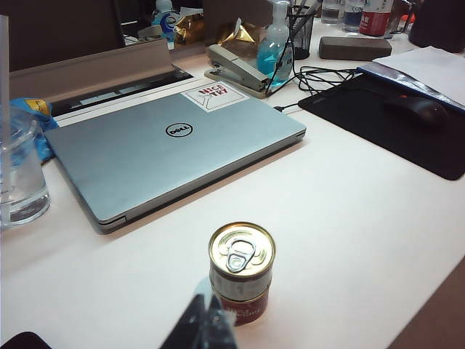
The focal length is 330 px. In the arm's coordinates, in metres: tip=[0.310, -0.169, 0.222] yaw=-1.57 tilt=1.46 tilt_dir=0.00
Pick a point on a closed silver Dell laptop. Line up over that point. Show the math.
Closed silver Dell laptop: at (171, 150)
Spot straight below the gripper: below the picture
Offset right in the picture ≈ -0.089 m
Offset up in the picture ≈ 0.326 m
Picture right, in the arm's axes = (cos(yaw), sin(yaw)) = (cos(-1.57), sin(-1.57)) = (0.001, -1.000)
Picture up, in the arm's axes = (-sin(yaw), cos(yaw)) = (1.000, 0.001)
Move = offset right × picture right + offset up × picture up = -0.089 × (0.001, -1.000) + 0.326 × (1.000, 0.001) = (0.326, 0.089) m
New position = tip + move = (0.310, -0.169) + (0.326, 0.089) = (0.636, -0.080) m
Length of the move = √(0.326² + 0.089²) = 0.338 m
Lined up to begin with (within 0.02 m)? 0.338 ≥ 0.02, so no
